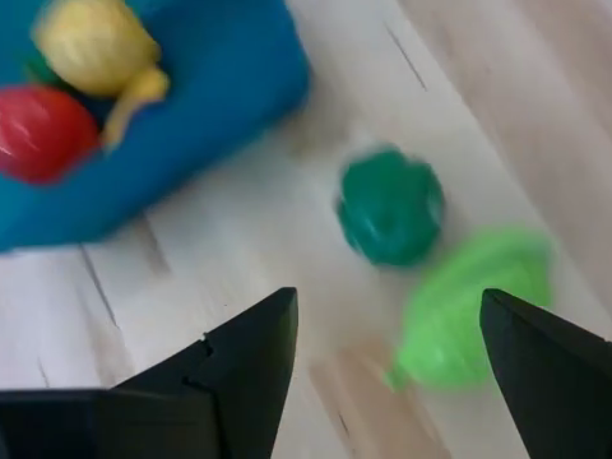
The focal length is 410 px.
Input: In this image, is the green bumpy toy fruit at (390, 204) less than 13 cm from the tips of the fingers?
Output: Yep.
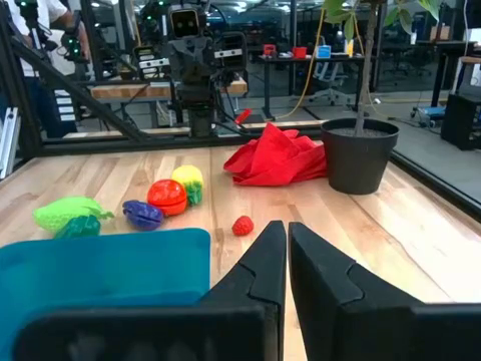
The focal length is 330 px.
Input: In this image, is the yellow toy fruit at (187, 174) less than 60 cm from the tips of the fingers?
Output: Yep.
